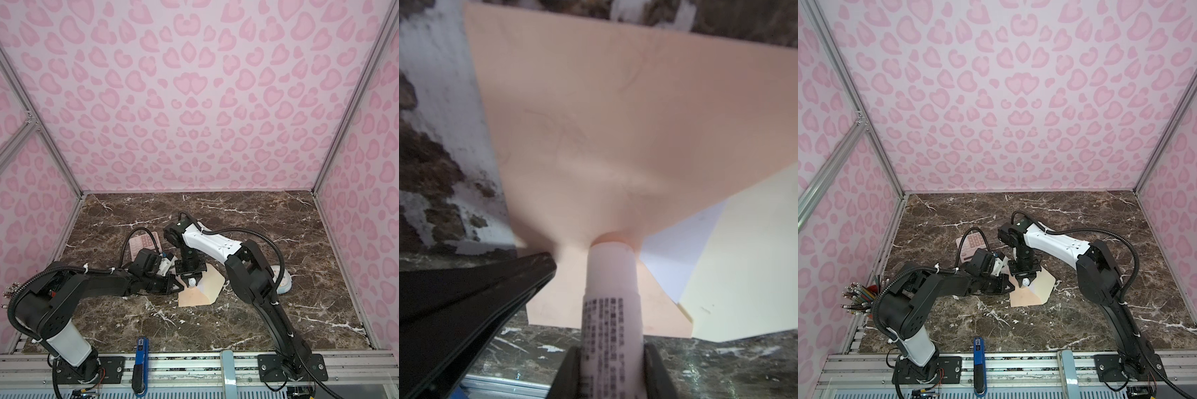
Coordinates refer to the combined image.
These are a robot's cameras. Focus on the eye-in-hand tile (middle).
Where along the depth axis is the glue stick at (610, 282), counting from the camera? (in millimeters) Estimated at 95 millimeters.
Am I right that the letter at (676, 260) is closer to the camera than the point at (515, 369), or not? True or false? True
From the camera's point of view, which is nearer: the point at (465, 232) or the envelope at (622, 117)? The envelope at (622, 117) is the nearer one.
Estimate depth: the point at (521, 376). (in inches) Its depth is about 9.5 inches.
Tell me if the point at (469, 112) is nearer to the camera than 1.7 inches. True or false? False
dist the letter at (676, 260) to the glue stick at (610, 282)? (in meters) Estimated: 0.038 meters.
